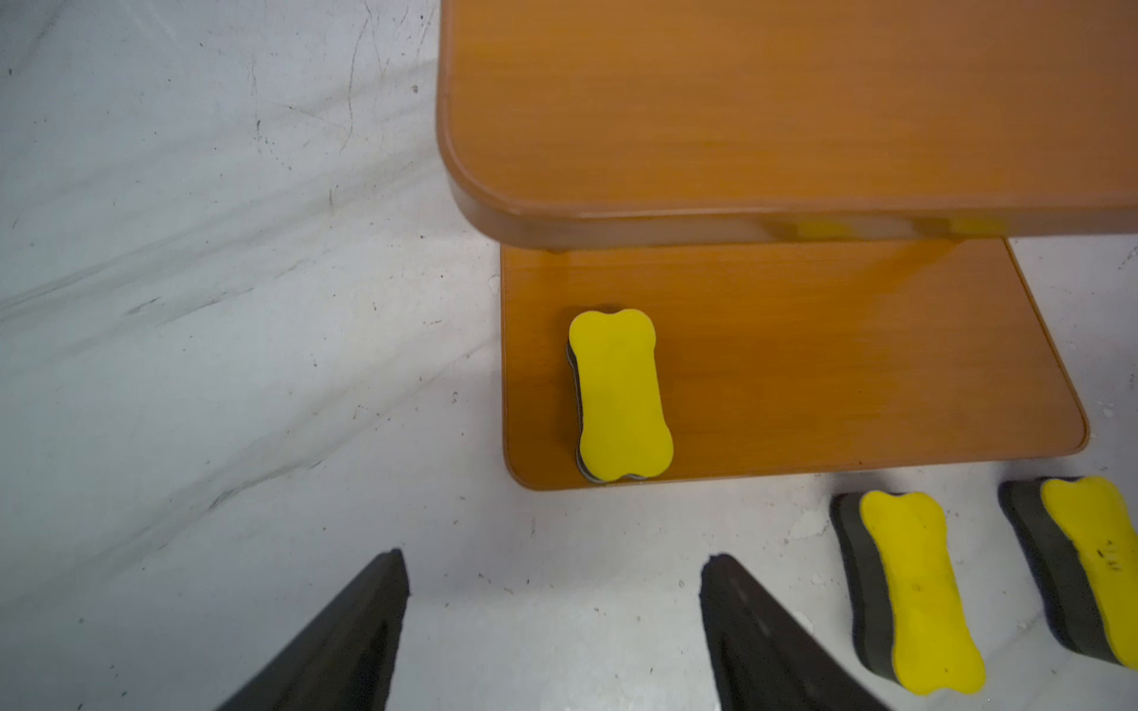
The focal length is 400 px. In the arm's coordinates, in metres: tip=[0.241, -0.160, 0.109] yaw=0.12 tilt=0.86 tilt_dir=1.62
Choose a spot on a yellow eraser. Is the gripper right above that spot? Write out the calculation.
Yellow eraser: at (626, 438)
Where the gripper would land: (546, 552)
Offset right in the picture ≈ 0.032 m
Offset up in the picture ≈ 0.042 m
Picture right, in the arm's axes = (cos(yaw), sin(yaw)) = (cos(0.12), sin(0.12)) = (0.993, 0.120)
Picture up, in the arm's axes = (-sin(yaw), cos(yaw)) = (-0.120, 0.993)
Move = offset right × picture right + offset up × picture up = 0.032 × (0.993, 0.120) + 0.042 × (-0.120, 0.993) = (0.027, 0.046) m
Target = tip + move = (0.241, -0.160) + (0.027, 0.046) = (0.268, -0.114) m
Distance to move = √(0.027² + 0.046²) = 0.053 m
Lined up (within 0.02 m)? 0.053 ≥ 0.02, so no
